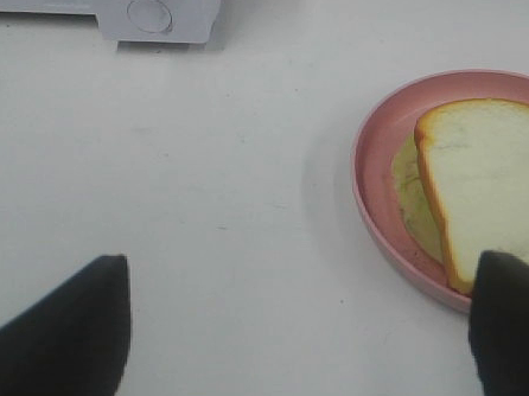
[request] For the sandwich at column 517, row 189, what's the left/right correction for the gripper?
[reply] Right 14.1 centimeters.
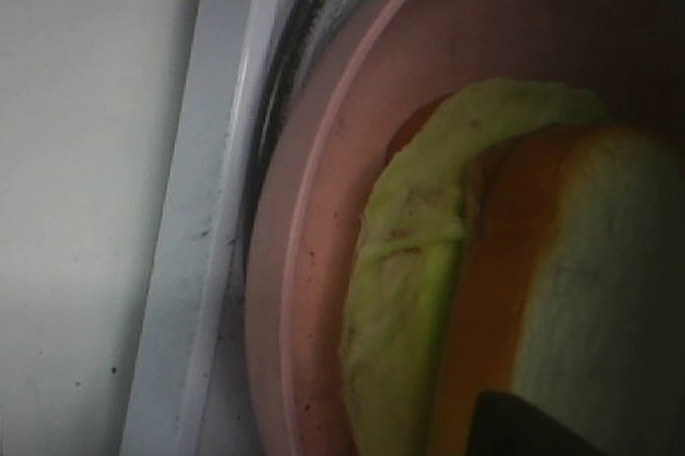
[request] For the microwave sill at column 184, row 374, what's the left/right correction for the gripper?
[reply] Left 1.2 centimeters.
